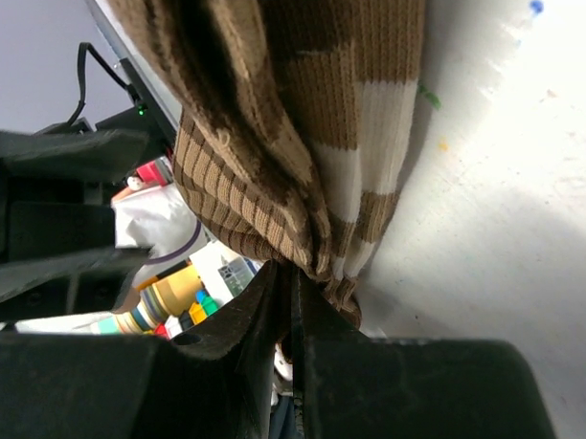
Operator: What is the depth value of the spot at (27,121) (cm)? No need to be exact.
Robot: 63 cm
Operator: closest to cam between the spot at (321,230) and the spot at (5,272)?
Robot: the spot at (321,230)
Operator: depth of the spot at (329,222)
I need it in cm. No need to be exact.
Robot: 10 cm
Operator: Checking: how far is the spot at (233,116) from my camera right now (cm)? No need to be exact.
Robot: 7 cm
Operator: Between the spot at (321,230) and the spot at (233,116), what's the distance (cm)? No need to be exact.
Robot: 4 cm
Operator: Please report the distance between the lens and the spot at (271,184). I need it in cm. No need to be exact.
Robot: 9 cm
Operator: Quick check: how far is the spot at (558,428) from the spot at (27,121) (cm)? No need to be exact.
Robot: 78 cm
